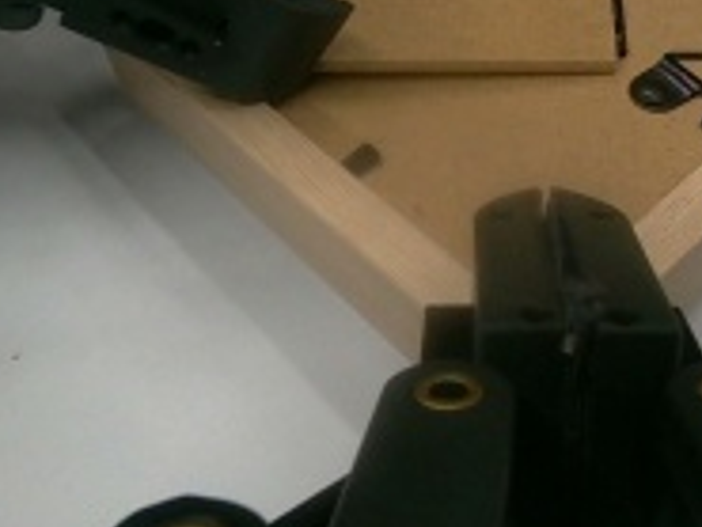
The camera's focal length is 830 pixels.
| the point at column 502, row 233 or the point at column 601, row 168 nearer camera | The point at column 502, row 233. |
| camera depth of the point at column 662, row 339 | 7.1 cm. |
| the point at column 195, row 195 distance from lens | 17.7 cm. |
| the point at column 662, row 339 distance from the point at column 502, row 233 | 2.6 cm. |
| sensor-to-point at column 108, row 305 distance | 16.3 cm. |
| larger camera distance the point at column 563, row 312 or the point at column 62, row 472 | The point at column 62, row 472. |
